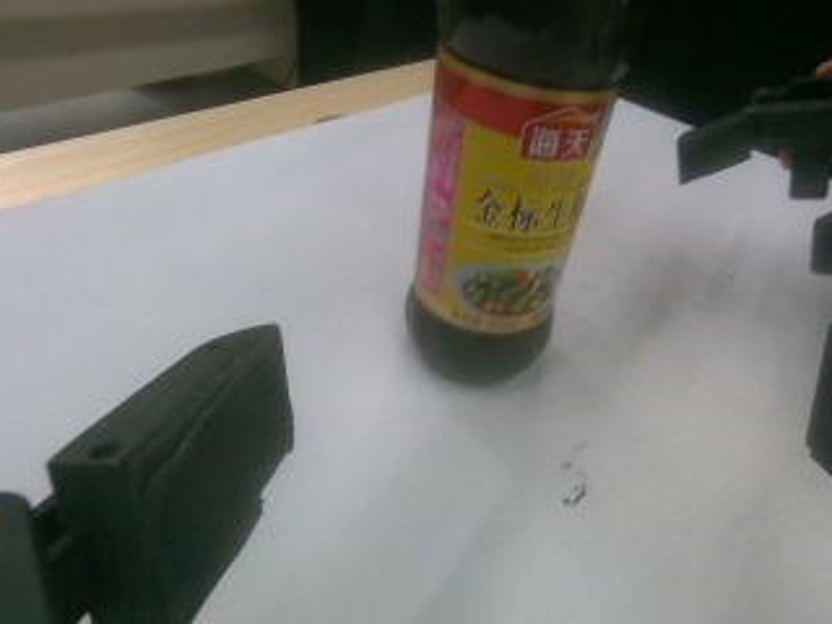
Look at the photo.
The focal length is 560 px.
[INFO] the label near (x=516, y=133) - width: 5.4 cm.
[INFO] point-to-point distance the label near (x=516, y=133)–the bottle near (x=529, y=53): 2.3 cm.
